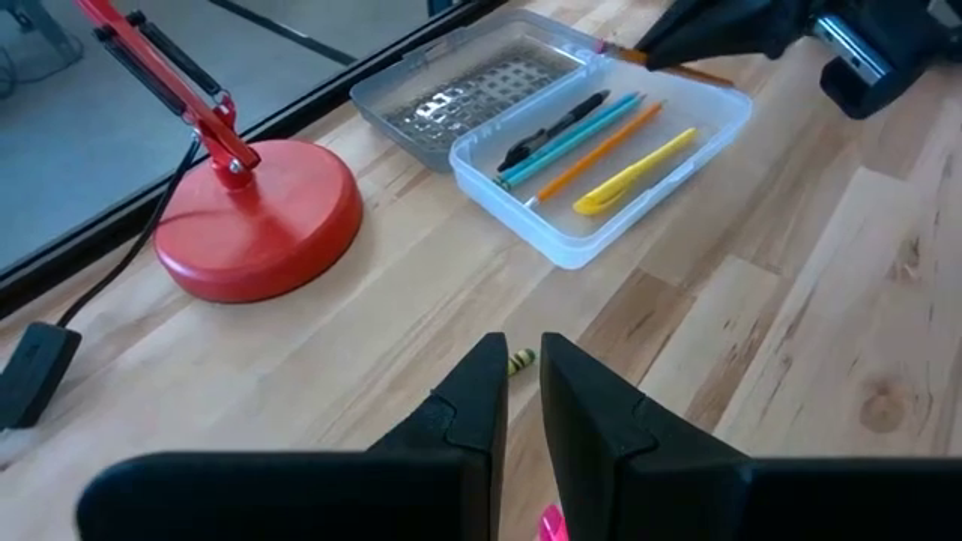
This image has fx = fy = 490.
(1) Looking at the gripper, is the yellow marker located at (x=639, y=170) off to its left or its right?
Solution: Right
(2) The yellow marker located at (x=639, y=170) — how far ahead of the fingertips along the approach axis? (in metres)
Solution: 0.285 m
